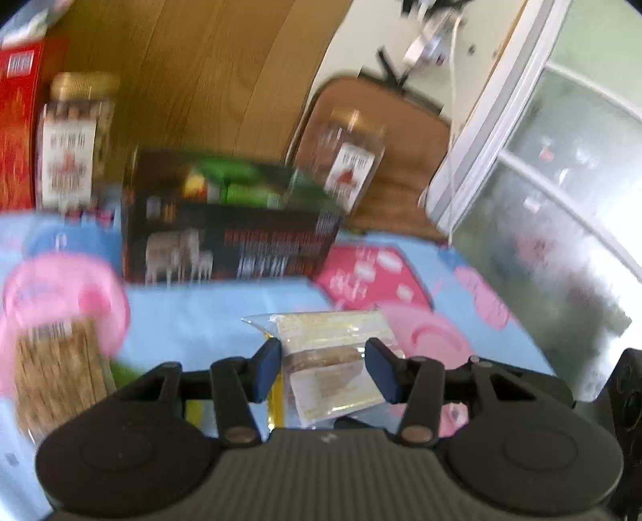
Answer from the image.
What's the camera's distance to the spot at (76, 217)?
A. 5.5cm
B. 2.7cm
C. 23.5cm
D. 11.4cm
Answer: C
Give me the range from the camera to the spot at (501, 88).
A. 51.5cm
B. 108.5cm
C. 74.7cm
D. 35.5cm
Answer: A
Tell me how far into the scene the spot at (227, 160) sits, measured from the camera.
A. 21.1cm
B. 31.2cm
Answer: B
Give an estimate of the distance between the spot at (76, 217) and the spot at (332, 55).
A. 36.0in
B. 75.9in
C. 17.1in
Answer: C
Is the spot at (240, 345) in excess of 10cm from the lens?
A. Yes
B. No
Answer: A
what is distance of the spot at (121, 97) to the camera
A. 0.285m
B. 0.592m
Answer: A
